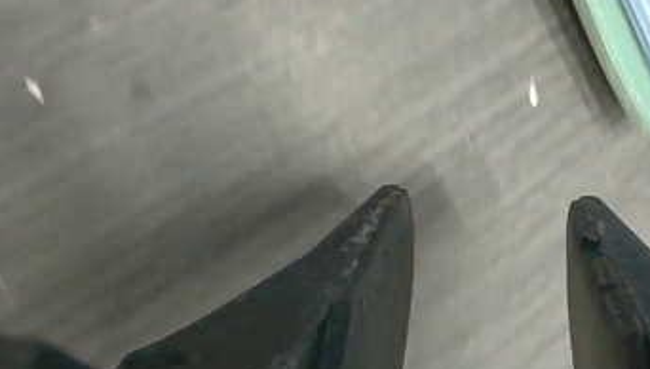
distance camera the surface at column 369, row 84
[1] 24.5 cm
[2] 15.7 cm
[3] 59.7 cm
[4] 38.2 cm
[2] 15.7 cm
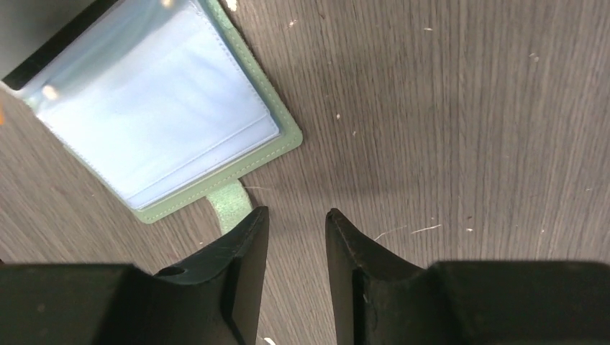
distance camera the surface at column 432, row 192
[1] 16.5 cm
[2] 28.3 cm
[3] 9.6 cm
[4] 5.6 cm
[1] 16.5 cm
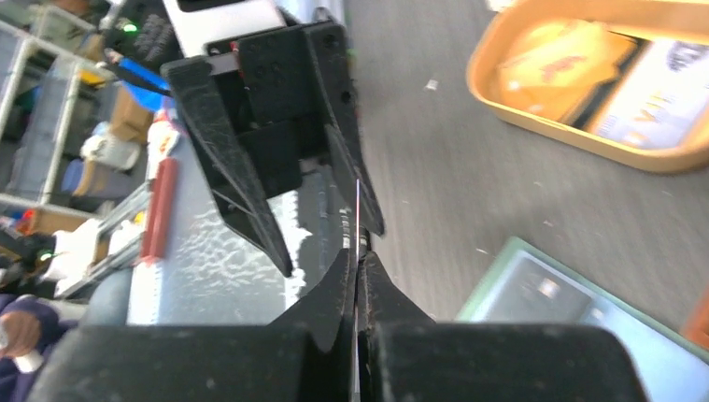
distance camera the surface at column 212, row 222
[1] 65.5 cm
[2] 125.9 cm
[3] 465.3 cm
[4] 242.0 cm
[1] 65.5 cm
